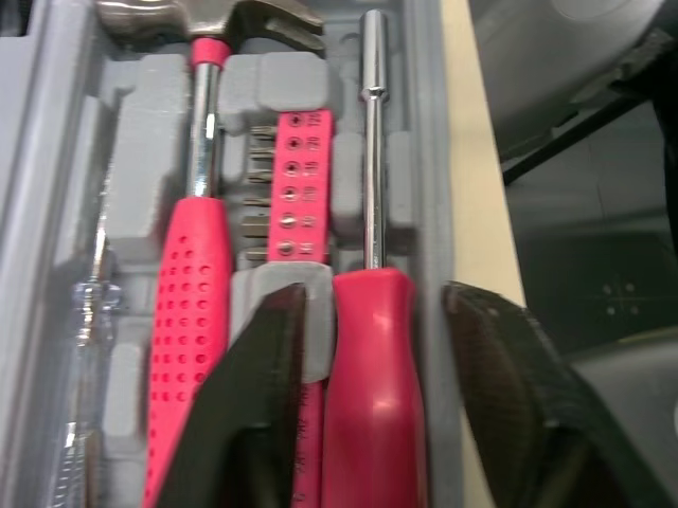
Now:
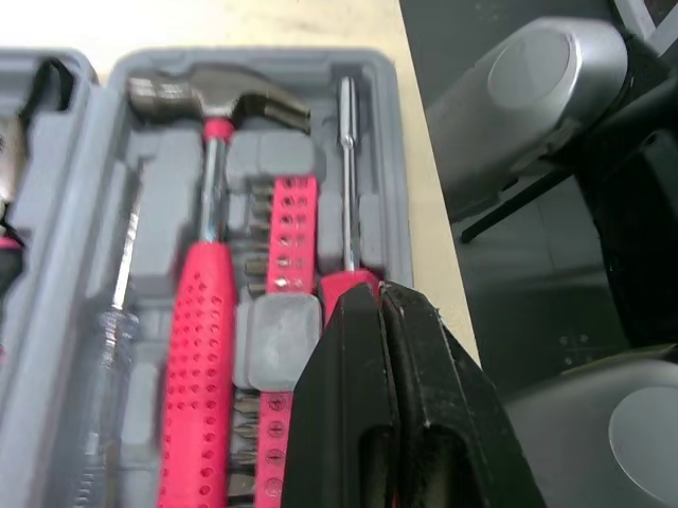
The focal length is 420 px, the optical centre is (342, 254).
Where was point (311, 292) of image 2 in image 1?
[324, 260]
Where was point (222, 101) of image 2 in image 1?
[214, 14]
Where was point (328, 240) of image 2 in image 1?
[345, 193]
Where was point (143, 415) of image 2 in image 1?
[127, 402]
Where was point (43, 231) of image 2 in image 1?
[3, 186]
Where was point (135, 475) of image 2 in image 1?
[121, 467]
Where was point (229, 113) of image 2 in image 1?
[222, 31]
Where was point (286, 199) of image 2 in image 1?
[293, 141]
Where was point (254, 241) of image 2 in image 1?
[254, 195]
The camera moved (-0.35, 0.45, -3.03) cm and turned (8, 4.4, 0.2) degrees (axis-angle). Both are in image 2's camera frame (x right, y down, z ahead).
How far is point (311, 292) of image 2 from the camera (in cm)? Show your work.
Match in image 1: (324, 260)
Lens distortion: small
Corrected for the turn = (324, 260) rotated by (-8, -4.4, -0.2) degrees = (291, 320)
Disparity in y = 320 - 292 = 28 px
Pixels from centre = 320 - 254 = 66 px
Depth = (focal length · move down - pixels from centre · move ahead) / disparity = (420 · 0.45 - 66 · (-3.03)) / 28 = (189 - (-199.98)) / 28 = 388.98 / 28 = 13.9 cm
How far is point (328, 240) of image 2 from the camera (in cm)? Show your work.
Match in image 1: (345, 193)
Lens distortion: small
Corrected for the turn = (345, 193) rotated by (-8, -4.4, -0.2) degrees = (313, 252)
Disparity in x = 313 - 328 = -15 px
Pixels from centre = 313 - 342 = -29 px
Depth = (focal length · move right - pixels from centre · move ahead) / disparity = (420 · (-0.35) - (-29) · (-3.03)) / (-15) = (-147 - 87.87) / (-15) = -234.87 / (-15) = 15.7 cm
